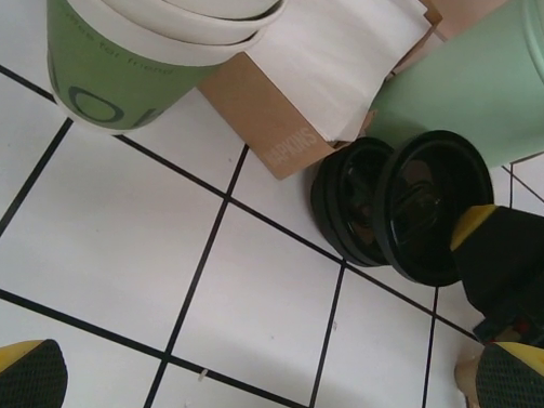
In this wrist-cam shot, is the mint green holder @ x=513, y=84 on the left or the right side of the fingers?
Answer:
right
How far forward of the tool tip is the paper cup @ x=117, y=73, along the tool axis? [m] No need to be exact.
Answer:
around 0.11 m
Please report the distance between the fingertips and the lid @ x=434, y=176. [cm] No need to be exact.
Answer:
around 20 cm
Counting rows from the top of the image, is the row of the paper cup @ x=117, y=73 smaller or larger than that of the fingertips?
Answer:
smaller
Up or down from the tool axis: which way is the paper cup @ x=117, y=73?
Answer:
up
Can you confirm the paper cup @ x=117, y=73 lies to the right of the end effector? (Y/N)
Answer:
N
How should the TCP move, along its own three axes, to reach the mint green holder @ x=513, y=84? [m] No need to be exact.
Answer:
0.15 m right, 0.02 m up, 0.20 m forward
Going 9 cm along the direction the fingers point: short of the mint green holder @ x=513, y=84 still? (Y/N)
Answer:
Y
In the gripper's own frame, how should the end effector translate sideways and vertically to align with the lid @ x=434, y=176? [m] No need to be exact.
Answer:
0.10 m right, 0.03 m down
